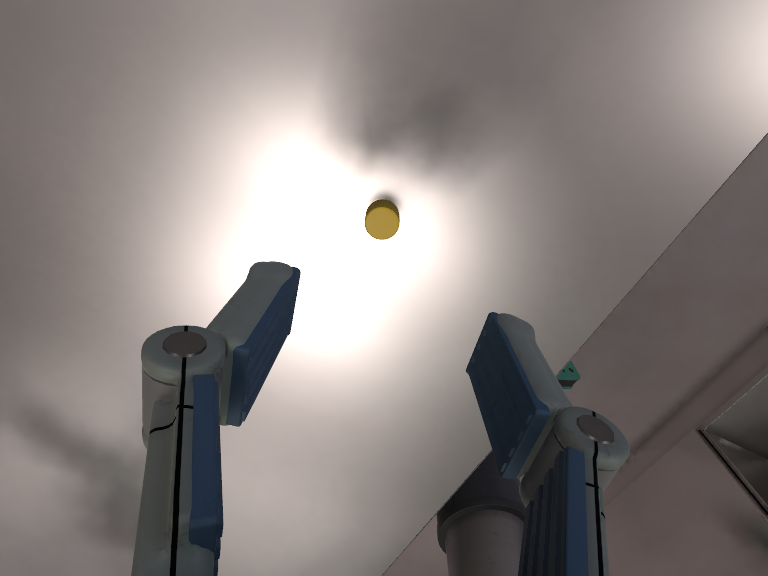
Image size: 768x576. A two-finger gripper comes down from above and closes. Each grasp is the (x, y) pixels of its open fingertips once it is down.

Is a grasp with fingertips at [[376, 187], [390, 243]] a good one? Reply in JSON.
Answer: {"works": true}

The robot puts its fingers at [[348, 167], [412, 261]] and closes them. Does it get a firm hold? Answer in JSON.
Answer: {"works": true}

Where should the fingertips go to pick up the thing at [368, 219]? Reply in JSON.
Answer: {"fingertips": [[346, 212], [418, 219]]}

